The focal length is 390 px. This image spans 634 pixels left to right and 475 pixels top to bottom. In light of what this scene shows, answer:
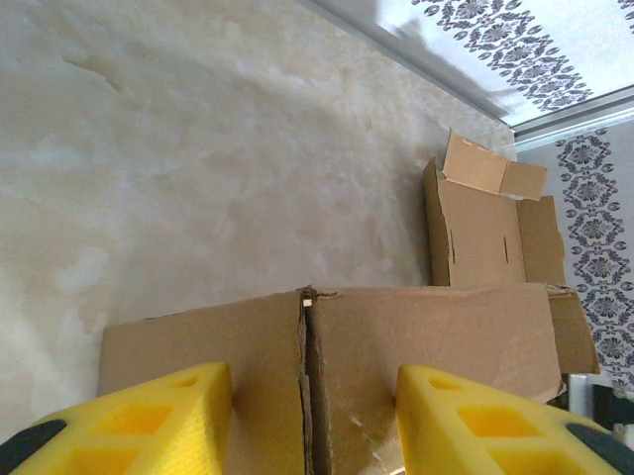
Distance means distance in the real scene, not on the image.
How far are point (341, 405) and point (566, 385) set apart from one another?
222mm

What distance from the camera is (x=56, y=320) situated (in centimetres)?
17.7

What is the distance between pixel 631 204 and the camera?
56.1 centimetres

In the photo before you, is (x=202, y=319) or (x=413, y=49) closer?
(x=202, y=319)

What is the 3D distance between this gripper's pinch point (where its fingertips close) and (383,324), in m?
0.02

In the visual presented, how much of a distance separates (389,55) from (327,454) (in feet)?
1.33

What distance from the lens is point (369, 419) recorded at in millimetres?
88

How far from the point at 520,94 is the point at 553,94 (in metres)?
0.05

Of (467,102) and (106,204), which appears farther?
(467,102)

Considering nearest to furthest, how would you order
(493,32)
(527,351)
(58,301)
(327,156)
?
(527,351) → (58,301) → (327,156) → (493,32)

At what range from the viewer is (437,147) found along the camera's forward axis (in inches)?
17.17

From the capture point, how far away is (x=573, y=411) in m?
0.23

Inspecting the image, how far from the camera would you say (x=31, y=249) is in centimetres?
17.4

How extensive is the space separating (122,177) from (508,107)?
1.923 feet

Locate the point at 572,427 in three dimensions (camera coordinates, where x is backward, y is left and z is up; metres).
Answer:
(-0.063, -0.043, -0.030)

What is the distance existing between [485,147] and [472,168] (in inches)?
3.48

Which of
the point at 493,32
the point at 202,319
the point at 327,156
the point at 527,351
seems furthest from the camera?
the point at 493,32

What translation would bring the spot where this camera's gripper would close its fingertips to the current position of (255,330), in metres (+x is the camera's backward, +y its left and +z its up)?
(-0.002, 0.014, 0.012)

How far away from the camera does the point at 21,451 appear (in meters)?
0.06

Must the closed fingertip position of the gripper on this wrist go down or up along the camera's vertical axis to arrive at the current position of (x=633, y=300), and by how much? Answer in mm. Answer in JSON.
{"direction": "down", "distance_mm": 51}

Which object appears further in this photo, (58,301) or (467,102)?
(467,102)

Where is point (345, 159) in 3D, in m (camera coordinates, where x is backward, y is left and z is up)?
(-0.328, -0.029, 0.068)

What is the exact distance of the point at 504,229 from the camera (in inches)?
20.88

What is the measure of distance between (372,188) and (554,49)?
0.32 metres

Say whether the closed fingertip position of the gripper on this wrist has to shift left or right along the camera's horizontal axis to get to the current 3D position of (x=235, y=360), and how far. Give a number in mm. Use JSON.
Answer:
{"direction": "left", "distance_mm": 20}

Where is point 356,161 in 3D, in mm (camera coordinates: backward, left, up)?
(-338, -39, 68)

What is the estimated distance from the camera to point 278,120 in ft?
0.93
